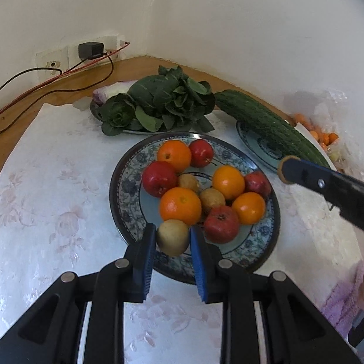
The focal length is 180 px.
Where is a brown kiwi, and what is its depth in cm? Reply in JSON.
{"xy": [173, 237], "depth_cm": 11.1}
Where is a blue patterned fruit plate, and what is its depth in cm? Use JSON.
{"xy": [125, 194], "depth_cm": 16.1}
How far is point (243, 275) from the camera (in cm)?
6.8
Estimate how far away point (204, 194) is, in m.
0.160
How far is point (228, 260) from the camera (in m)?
0.080
